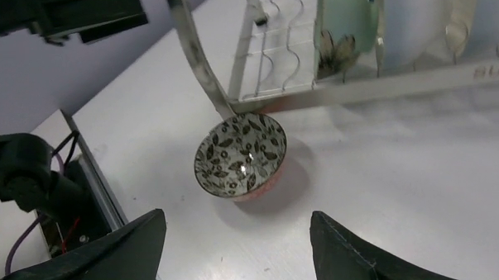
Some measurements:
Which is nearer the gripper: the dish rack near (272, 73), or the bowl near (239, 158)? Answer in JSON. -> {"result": "bowl"}
